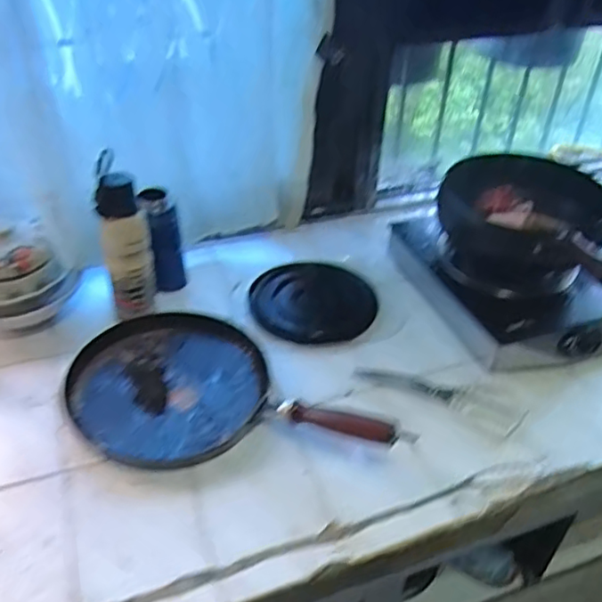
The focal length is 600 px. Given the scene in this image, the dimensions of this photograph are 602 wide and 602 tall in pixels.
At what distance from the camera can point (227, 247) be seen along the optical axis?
1105 millimetres

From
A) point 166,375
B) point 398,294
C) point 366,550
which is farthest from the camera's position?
point 398,294

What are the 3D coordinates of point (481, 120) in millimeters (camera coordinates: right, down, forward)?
(401, -401, 1338)

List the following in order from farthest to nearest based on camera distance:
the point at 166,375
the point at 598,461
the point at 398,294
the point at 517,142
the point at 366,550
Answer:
the point at 517,142
the point at 398,294
the point at 166,375
the point at 598,461
the point at 366,550

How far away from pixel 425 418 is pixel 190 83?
62.3cm

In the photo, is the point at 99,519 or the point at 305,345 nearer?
the point at 99,519

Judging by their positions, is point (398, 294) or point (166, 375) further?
point (398, 294)

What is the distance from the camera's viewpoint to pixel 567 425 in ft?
2.724

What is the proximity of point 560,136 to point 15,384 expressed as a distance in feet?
4.221

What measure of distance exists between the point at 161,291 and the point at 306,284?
24.7 cm

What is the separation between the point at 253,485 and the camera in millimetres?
771

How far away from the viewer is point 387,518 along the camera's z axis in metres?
0.728

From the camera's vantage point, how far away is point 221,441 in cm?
80.5

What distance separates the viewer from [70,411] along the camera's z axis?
813 millimetres

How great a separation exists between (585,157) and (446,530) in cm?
104.9

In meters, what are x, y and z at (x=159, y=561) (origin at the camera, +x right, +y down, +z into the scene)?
(-0.161, 0.298, 0.688)

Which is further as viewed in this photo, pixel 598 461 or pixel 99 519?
pixel 598 461

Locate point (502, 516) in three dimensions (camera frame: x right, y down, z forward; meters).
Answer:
(0.251, 0.268, 0.749)

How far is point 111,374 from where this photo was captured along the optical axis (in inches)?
33.98

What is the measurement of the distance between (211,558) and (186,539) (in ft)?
0.123

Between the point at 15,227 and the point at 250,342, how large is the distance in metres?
0.400

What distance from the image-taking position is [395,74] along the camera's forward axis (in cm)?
120.5

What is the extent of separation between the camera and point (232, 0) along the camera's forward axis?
90.3cm
